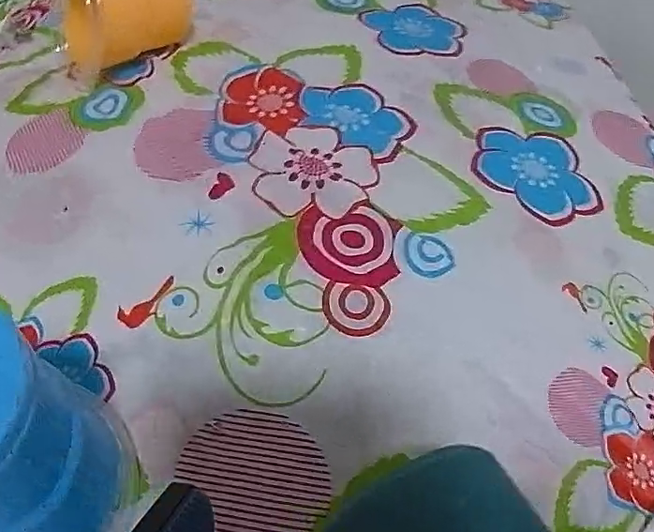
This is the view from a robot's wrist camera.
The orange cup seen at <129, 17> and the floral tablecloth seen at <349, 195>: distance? 184 millimeters.
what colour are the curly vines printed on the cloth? the curly vines are green.
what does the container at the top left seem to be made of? it looks like it's made of clear plastic or glass.
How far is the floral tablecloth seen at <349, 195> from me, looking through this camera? 291 millimeters.
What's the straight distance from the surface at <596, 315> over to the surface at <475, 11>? 322 millimeters.
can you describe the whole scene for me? a white cloth printed with flowers, leaves, circles and swirls covers most of the view. there's a clear container with something orange at the top left and a blue one at the lower left. a dark teal object and a small black one poke in along the bottom edge.
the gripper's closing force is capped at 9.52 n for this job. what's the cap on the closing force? 9.52 n
